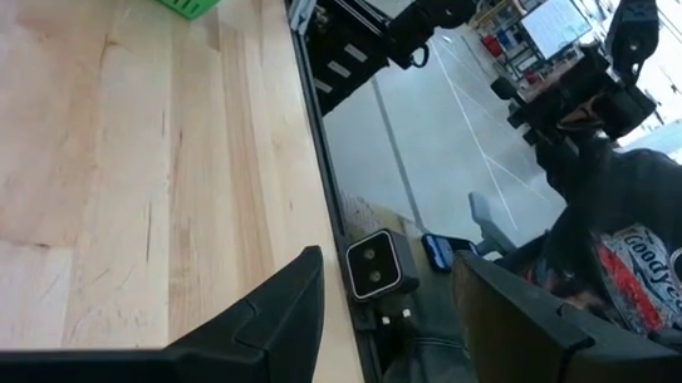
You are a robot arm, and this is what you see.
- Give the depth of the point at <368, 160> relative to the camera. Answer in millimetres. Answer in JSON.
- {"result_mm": 2213}
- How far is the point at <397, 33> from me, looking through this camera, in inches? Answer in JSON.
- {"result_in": 27.1}
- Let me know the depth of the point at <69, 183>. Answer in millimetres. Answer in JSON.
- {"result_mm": 220}
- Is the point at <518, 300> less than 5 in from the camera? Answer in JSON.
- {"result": true}
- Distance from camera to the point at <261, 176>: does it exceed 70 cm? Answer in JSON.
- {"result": false}
